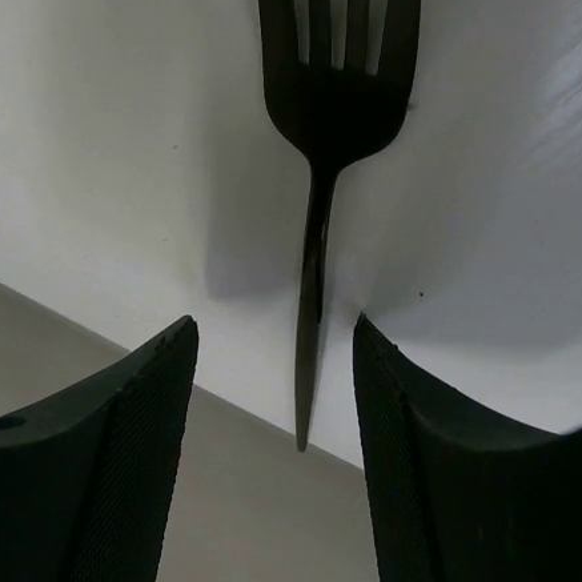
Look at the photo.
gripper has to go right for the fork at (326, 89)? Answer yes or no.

Yes

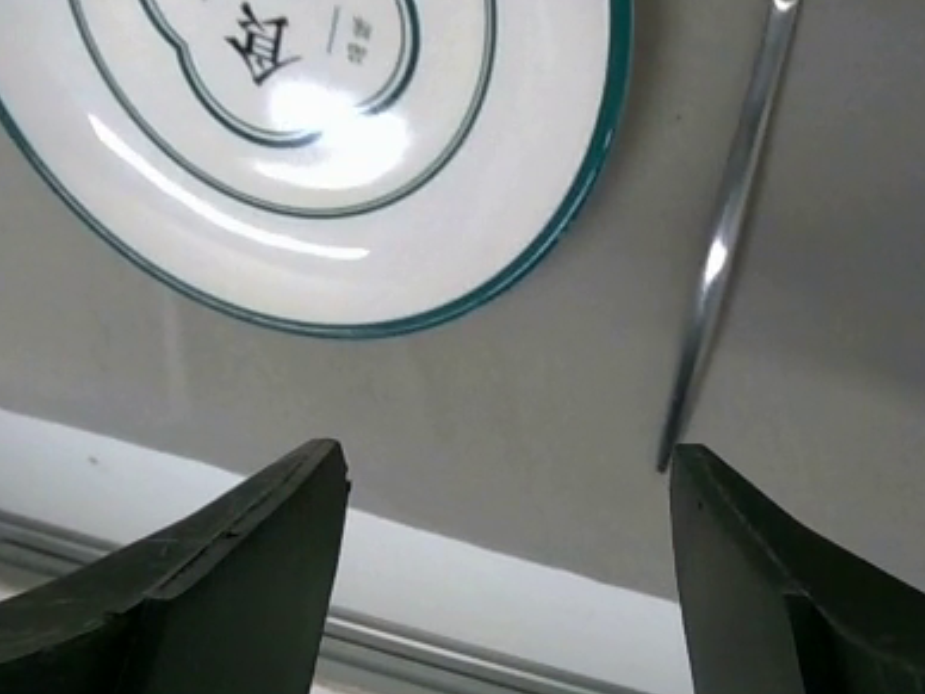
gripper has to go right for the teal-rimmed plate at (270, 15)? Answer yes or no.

No

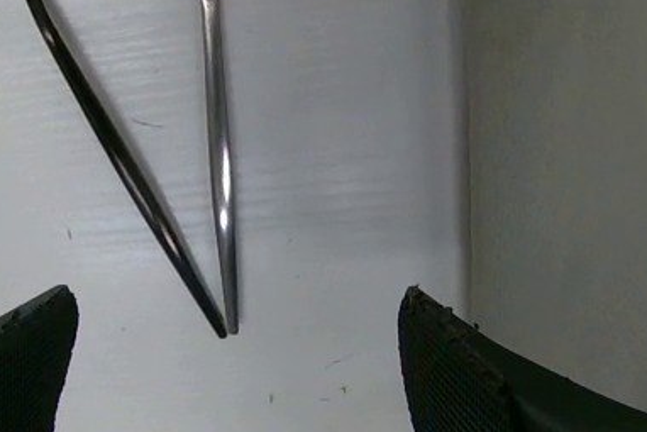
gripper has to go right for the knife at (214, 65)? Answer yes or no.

No

